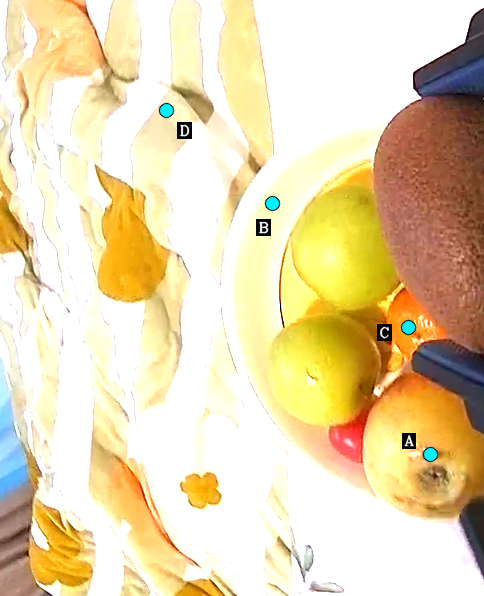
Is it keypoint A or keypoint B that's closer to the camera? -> Keypoint A
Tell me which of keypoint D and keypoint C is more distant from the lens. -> Keypoint D
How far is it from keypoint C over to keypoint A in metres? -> 0.053 metres
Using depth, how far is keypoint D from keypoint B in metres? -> 0.339 metres
